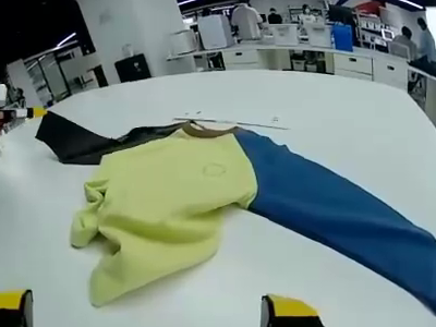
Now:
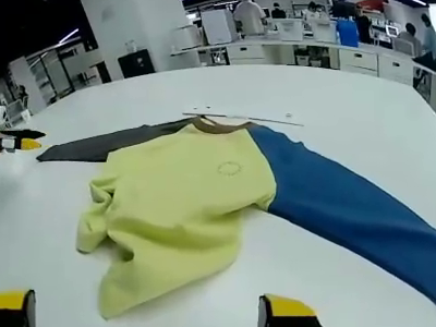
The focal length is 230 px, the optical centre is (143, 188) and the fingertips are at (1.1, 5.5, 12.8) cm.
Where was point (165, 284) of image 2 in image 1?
[149, 274]
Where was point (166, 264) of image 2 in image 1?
[151, 256]
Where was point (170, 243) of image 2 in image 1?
[155, 238]
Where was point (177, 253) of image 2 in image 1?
[161, 246]
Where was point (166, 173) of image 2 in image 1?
[154, 175]
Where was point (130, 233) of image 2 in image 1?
[119, 229]
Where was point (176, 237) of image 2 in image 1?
[160, 232]
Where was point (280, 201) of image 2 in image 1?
[261, 200]
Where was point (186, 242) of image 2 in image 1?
[170, 237]
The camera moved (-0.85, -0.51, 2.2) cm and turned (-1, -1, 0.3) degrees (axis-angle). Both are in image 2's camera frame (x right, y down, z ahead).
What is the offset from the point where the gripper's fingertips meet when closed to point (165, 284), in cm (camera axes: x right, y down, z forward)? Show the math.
In image 1: (149, 274)
Lens distortion: too large to triangulate
Depth by eye ~ 18.2 cm
Right of the camera ~ 1.8 cm
Down from the camera ~ 8.1 cm
From the fingertips = (right, down, depth) - fingertips = (1.8, 8.1, 18.2) - (1.1, 5.5, 12.8) = (0.7, 2.6, 5.4) cm
Between the fingers? no
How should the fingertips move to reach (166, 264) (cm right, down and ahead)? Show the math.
In image 1: (151, 256)
Lens distortion: too large to triangulate
Depth by eye ~ 19.4 cm
Right of the camera ~ 2.0 cm
Down from the camera ~ 6.7 cm
From the fingertips = (right, down, depth) - fingertips = (2.0, 6.7, 19.4) - (1.1, 5.5, 12.8) = (0.9, 1.2, 6.6) cm
Between the fingers? no
